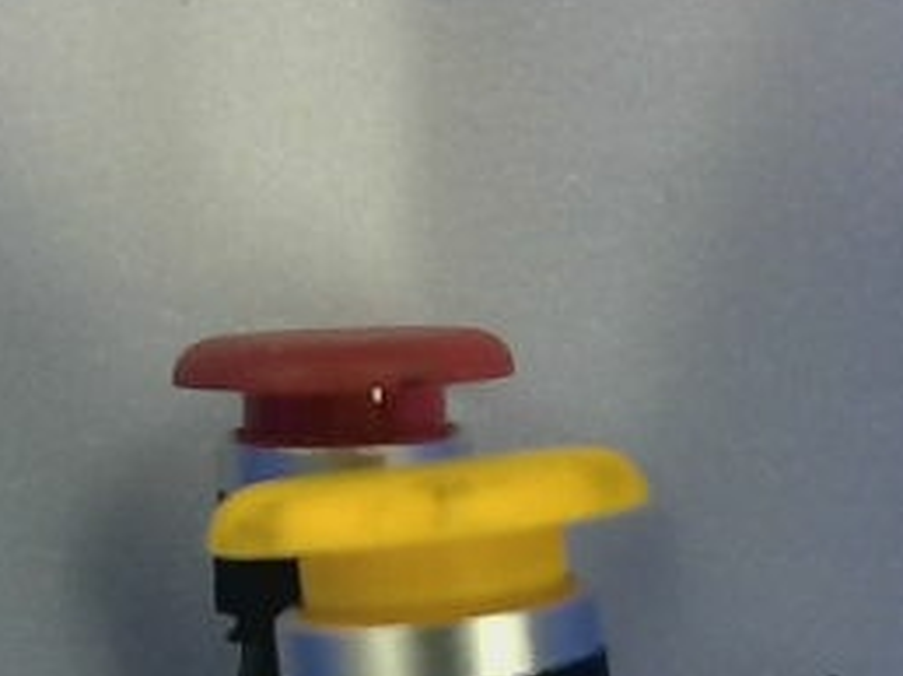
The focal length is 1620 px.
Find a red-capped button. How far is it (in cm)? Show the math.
Location: (316, 387)
Edges: (341, 332), (345, 447)
Apparent size = sqrt((345 - 341)^2 + (447 - 332)^2) = 115 px
Real size: about 1.3 cm
Depth = focal length * real size / apparent size = 1620 * 1.3 / 115 = 18.3 cm
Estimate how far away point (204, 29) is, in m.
0.207
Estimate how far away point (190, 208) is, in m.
0.211
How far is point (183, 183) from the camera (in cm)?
21.0
